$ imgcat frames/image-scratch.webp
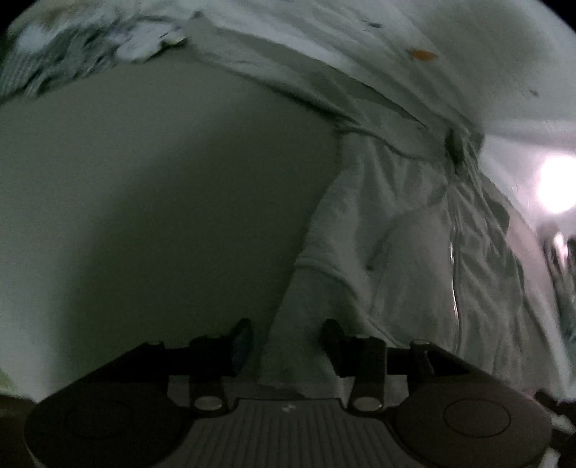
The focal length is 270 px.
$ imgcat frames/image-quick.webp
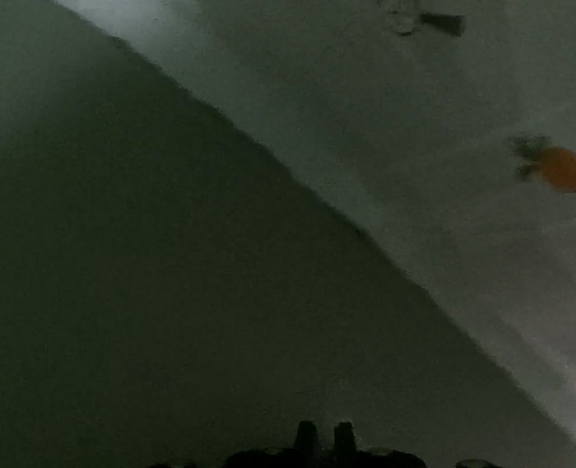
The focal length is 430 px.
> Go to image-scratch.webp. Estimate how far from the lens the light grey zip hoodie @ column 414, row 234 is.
253 millimetres
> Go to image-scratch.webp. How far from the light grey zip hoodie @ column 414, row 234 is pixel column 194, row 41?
515 millimetres
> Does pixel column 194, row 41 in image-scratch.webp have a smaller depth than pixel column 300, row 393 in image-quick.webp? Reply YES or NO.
NO
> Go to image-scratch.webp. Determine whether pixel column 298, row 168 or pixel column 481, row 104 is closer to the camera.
pixel column 298, row 168
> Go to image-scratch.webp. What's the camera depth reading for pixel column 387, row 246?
237 millimetres
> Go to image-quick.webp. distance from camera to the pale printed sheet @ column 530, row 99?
250 millimetres
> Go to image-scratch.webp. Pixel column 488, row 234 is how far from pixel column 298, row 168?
327 millimetres
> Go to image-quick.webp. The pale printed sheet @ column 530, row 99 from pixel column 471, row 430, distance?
231 millimetres
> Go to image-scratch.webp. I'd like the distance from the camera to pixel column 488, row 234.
346 millimetres
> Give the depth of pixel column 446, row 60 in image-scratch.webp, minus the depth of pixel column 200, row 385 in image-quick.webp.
223 millimetres
